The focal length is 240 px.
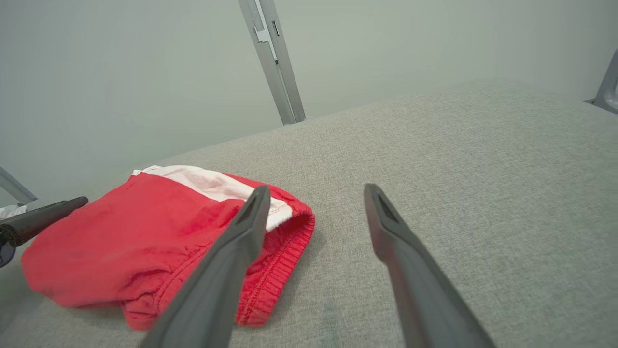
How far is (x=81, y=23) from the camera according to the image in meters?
0.526

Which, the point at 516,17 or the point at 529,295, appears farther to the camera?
the point at 516,17

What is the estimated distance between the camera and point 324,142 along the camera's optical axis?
1.036 feet

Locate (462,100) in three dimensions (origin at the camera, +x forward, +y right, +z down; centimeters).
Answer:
(32.8, 21.4, -10.1)

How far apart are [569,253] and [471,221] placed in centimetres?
5.7

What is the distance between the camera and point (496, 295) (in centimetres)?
13.8

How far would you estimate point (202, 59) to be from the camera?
23.34 inches

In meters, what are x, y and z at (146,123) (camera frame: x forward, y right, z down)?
(0.677, -0.469, -0.144)

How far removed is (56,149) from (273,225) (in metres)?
0.941

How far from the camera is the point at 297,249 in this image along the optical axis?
17.1 centimetres

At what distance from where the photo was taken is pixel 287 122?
71.1 cm

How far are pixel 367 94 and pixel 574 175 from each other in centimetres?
54.7

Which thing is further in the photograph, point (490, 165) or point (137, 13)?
point (137, 13)

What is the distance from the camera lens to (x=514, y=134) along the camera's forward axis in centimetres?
24.3

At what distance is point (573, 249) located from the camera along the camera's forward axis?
144mm

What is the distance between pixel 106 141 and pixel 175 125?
22.8 cm

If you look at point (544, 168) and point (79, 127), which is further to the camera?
point (79, 127)
